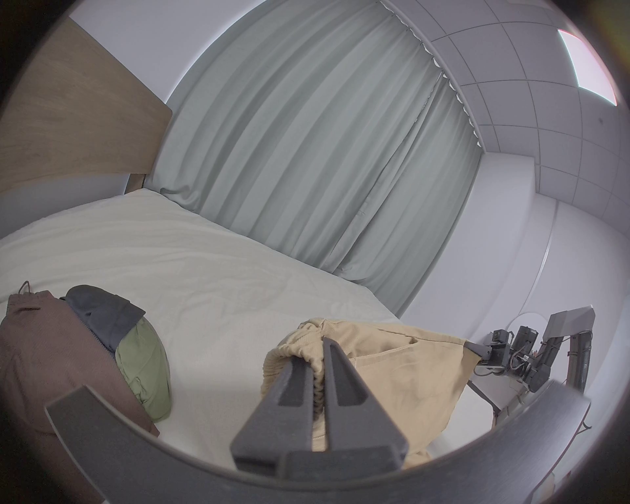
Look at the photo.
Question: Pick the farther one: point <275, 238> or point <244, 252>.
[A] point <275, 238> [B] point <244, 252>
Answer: A

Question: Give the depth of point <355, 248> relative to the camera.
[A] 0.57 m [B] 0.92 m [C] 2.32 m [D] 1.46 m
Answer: D

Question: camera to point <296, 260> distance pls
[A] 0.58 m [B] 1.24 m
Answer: B

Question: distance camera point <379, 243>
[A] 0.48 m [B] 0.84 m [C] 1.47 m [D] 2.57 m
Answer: C

